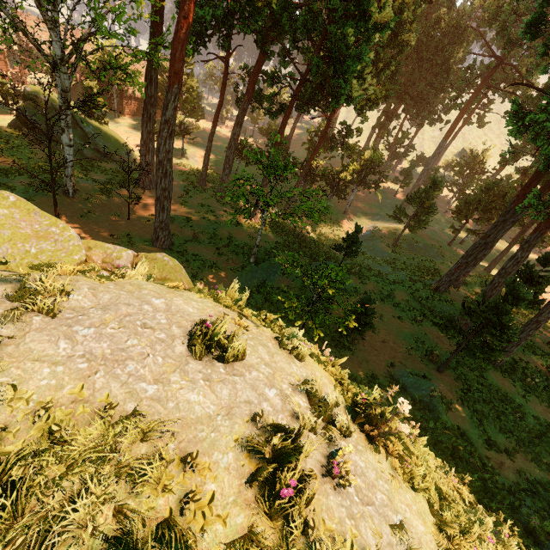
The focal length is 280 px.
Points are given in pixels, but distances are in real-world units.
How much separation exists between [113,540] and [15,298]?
7.69ft

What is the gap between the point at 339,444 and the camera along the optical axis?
10.4 feet

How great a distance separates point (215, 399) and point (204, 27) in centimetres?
2580

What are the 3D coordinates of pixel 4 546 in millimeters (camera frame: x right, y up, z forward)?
(-1528, -1533, 1555)

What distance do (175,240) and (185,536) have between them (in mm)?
19207

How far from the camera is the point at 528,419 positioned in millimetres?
14086

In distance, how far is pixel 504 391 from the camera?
15.4m

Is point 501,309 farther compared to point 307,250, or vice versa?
point 307,250

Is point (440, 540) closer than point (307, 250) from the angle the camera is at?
Yes

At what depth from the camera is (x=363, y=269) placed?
23.4m

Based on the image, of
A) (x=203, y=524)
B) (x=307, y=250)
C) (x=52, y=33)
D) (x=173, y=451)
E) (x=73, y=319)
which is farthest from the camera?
(x=307, y=250)

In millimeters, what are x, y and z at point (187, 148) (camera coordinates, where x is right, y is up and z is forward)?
(-12915, 18769, 40719)

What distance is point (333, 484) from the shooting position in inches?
106

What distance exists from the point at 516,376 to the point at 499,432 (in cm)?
565

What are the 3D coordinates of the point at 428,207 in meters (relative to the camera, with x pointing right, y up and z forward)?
(16.75, 7.37, 30.03)

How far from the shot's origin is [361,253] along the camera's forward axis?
3109 centimetres

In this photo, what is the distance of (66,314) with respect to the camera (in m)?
2.83

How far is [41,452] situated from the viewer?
6.28 feet

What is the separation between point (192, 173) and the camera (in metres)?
32.3

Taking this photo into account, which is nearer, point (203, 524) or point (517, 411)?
point (203, 524)

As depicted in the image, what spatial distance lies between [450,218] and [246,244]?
45.0 meters

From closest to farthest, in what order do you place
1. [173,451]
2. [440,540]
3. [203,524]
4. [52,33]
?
[203,524], [173,451], [440,540], [52,33]

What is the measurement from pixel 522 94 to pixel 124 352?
71.4m
